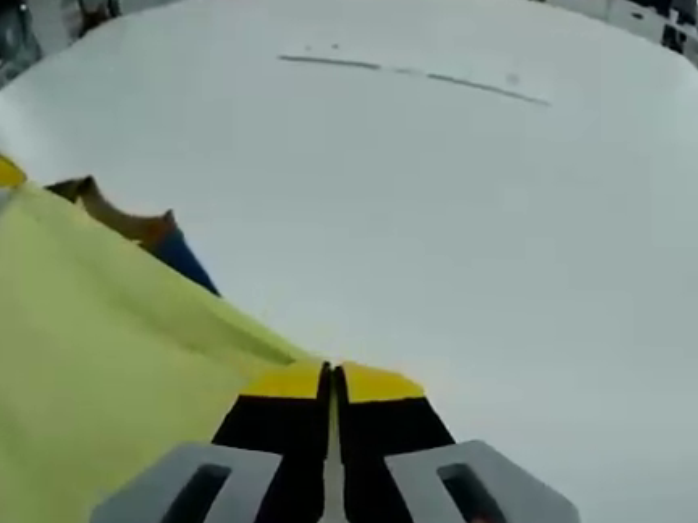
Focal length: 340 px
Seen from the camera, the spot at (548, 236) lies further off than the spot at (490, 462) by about 96 mm.
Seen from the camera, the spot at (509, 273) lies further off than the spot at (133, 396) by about 32 mm.
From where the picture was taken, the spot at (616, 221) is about 161 mm away.
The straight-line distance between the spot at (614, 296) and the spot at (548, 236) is 50 mm.
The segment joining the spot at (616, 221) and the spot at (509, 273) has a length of 90 mm.
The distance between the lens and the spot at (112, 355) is 128 mm.
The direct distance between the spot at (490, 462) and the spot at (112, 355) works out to 154 mm.
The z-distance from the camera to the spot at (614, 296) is 134 mm.
